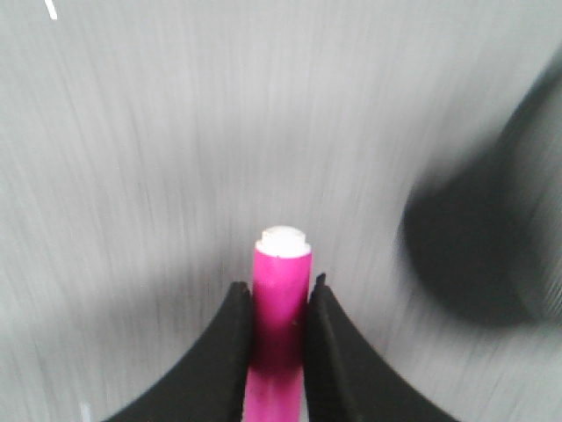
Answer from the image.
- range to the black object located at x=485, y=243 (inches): 6
